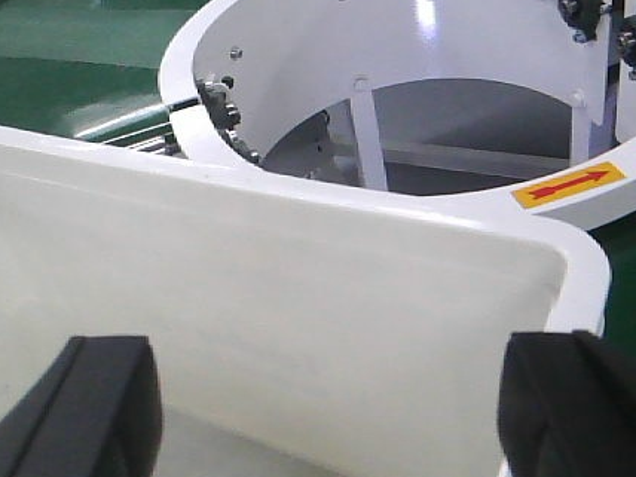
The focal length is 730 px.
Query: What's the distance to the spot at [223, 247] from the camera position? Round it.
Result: 14 in.
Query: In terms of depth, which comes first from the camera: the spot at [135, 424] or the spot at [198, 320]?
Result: The spot at [135, 424].
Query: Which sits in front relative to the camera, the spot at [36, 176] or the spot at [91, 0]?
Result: The spot at [36, 176].
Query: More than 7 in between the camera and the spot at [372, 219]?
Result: Yes.
